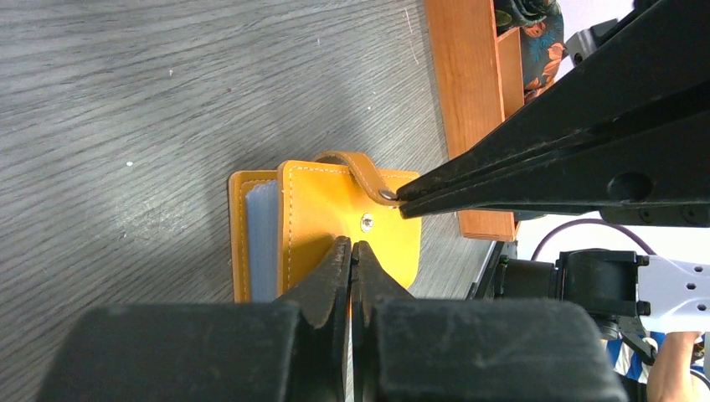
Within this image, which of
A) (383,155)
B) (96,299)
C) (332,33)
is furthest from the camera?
(383,155)

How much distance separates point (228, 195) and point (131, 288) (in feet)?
0.14

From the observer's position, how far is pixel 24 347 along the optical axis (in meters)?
0.09

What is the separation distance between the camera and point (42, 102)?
8.9cm

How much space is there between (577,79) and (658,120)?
21 millimetres

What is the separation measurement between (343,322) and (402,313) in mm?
44

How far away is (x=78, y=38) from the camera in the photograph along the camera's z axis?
95 millimetres

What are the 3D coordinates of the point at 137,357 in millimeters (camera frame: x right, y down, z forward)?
(-19, 13, 31)

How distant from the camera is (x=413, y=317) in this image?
1.29 inches

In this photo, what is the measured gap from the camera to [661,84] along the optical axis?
0.266 ft

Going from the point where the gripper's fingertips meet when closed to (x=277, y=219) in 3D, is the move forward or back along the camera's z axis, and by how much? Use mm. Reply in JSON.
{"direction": "back", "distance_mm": 23}

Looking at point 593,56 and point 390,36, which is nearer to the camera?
point 593,56

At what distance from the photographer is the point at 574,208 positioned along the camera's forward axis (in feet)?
0.46

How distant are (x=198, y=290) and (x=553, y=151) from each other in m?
0.12

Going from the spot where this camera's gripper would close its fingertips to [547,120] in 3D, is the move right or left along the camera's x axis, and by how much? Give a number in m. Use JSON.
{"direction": "right", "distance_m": 0.058}

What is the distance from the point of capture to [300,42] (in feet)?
0.54

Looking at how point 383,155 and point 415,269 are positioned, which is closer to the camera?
point 415,269

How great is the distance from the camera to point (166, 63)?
114mm

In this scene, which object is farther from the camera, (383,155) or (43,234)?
(383,155)

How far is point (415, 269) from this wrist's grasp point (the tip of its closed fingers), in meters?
0.06

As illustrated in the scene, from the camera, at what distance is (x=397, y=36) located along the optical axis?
237mm

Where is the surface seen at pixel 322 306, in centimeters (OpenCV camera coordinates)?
(-0.7, 2.2, 7.8)

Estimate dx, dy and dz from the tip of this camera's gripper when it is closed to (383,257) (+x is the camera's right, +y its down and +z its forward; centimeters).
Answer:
(1.6, 0.8, 2.1)

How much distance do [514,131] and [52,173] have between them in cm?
12.9

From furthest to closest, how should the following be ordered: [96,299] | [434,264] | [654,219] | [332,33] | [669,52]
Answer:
[434,264]
[332,33]
[654,219]
[96,299]
[669,52]

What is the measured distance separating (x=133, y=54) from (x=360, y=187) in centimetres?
8.9

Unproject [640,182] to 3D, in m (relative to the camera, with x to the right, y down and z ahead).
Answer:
(0.072, -0.005, 0.090)
